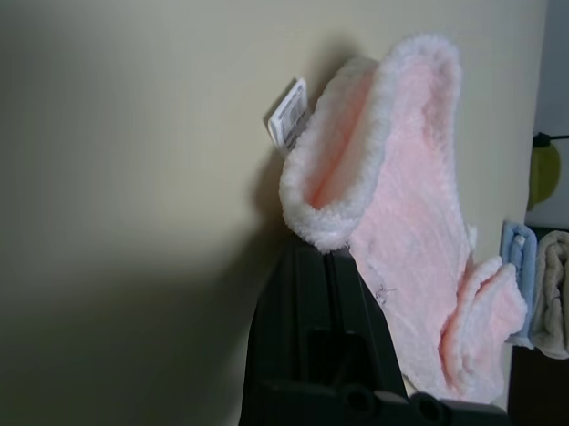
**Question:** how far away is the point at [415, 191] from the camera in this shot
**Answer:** The point at [415, 191] has a depth from the camera of 18.8 centimetres.

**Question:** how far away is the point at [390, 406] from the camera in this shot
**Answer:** The point at [390, 406] has a depth from the camera of 6.0 centimetres.

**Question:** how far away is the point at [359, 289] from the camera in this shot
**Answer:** The point at [359, 289] has a depth from the camera of 9.6 centimetres.

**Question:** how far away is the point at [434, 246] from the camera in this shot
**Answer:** The point at [434, 246] has a depth from the camera of 20.8 centimetres.

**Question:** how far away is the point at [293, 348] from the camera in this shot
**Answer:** The point at [293, 348] has a depth from the camera of 7.9 centimetres.

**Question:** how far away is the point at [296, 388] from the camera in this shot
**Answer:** The point at [296, 388] has a depth from the camera of 6.0 centimetres.

